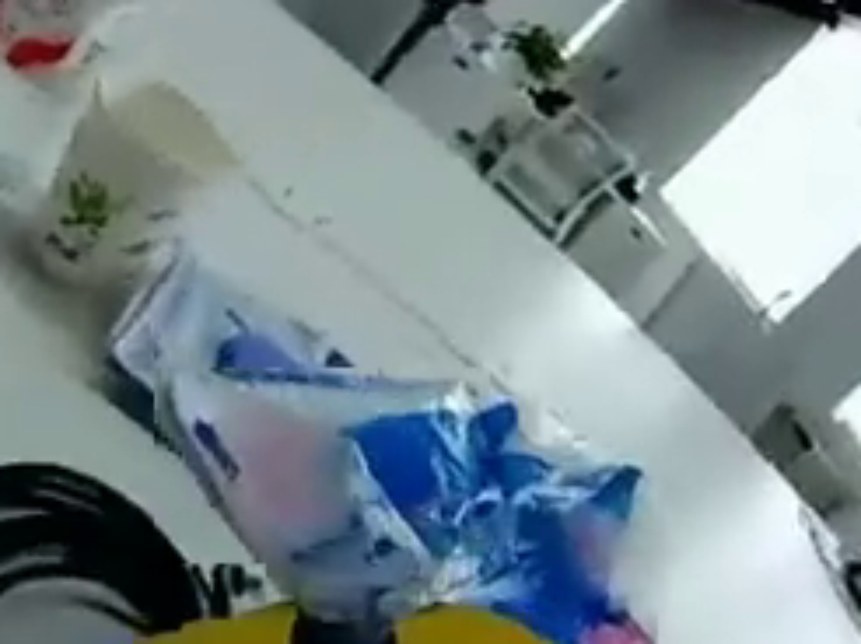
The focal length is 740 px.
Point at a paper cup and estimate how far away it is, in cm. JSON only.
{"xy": [124, 222], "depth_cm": 29.2}
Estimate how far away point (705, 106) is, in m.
4.39
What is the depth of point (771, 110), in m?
3.84
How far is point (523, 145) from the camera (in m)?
3.28
